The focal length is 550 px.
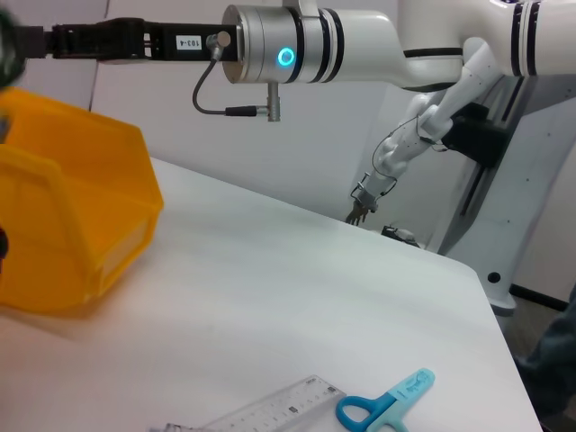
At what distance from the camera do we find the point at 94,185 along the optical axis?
47.3 centimetres

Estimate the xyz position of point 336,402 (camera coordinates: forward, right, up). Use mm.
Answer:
(401, 39, -134)

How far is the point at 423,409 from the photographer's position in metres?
0.425

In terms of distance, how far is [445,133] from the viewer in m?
1.905

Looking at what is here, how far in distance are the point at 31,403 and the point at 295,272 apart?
12.34 inches

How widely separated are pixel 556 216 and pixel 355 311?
8.343 ft

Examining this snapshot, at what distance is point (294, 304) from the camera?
51.8 cm

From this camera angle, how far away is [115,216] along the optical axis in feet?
1.553

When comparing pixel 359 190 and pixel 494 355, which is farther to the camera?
pixel 359 190

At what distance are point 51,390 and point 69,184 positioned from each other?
0.197 metres

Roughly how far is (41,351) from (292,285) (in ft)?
0.837

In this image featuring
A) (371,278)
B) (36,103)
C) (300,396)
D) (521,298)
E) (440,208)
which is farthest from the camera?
(521,298)

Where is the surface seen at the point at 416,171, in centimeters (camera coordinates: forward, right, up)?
(234.8, 57.4, 20.1)

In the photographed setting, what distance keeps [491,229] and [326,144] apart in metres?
1.413

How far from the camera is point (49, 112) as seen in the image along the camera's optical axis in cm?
45.6

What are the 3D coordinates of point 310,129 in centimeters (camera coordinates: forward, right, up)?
(78.1, 4.0, 12.7)

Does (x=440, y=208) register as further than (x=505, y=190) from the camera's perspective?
Yes

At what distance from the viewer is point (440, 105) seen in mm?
1874

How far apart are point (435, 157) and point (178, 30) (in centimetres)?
196.8

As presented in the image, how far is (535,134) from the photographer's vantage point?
1.880 m

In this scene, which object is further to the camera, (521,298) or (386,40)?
(521,298)

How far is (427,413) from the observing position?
423 millimetres

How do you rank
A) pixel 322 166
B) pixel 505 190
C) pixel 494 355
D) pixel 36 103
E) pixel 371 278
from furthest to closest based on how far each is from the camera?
1. pixel 505 190
2. pixel 322 166
3. pixel 371 278
4. pixel 494 355
5. pixel 36 103
